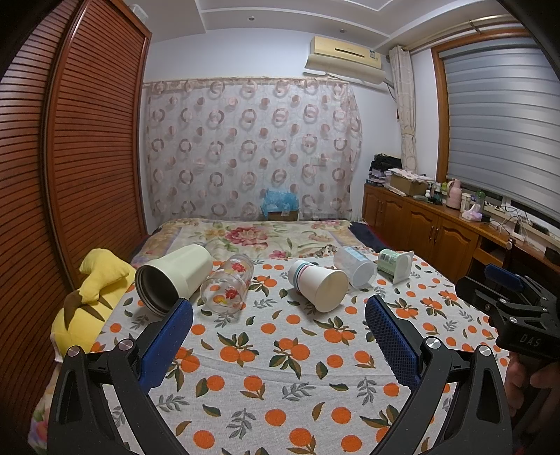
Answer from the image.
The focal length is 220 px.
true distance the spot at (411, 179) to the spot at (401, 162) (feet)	2
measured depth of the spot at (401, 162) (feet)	6
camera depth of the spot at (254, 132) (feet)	7
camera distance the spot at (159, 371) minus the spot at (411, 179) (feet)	-5
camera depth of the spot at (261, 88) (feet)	6
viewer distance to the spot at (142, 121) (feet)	6
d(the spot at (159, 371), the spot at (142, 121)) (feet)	8
